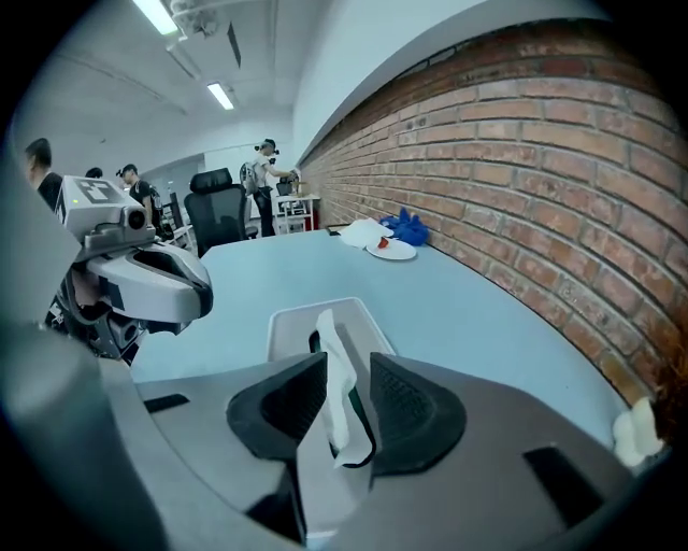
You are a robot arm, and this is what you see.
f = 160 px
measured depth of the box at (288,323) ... 184 millimeters.
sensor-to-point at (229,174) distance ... 1023 millimeters.
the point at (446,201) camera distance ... 442 millimeters.
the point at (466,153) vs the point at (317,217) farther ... The point at (317,217).
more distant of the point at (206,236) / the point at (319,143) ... The point at (319,143).
